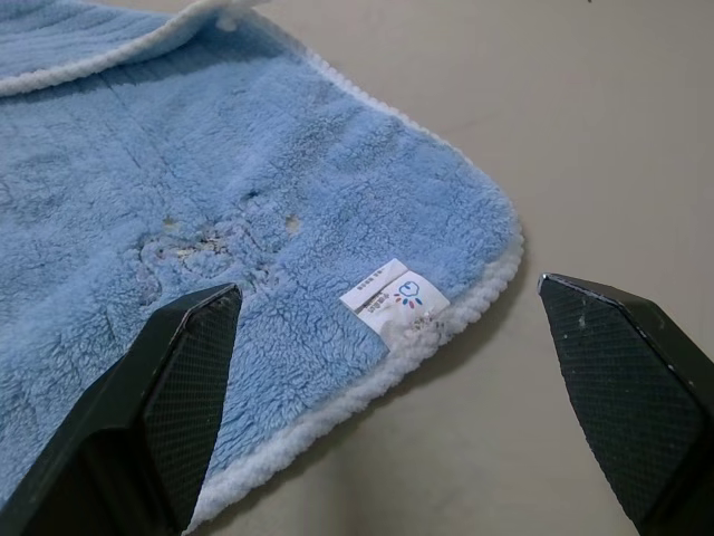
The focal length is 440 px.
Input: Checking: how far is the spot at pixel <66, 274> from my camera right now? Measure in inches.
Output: 5.7 inches.
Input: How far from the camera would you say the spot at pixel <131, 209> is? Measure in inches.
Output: 6.5 inches.
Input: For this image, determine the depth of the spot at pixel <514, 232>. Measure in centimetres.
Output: 15.9 centimetres.
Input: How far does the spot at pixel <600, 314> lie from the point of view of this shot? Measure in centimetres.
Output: 7.8 centimetres.
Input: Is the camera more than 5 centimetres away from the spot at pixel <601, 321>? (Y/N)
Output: Y.
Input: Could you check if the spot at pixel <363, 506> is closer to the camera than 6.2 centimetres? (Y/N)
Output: N.
